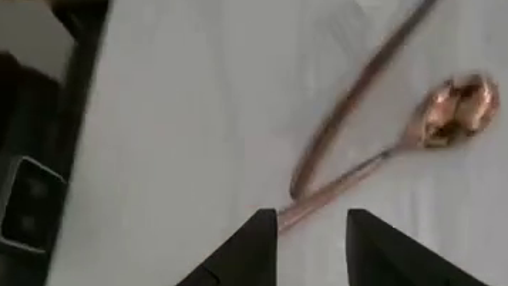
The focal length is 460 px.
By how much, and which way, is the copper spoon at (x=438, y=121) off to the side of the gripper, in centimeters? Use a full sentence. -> Taken left-right from the claw, the copper spoon at (x=438, y=121) is located 8.2 centimeters to the right.
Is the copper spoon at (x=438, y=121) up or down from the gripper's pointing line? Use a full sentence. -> In the gripper's own frame, the vertical direction toward the copper spoon at (x=438, y=121) is down.
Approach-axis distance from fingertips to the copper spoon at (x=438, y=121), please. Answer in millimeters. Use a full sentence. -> The copper spoon at (x=438, y=121) lies ahead of the gripper tips, along the gripper axis, by 142 millimeters.
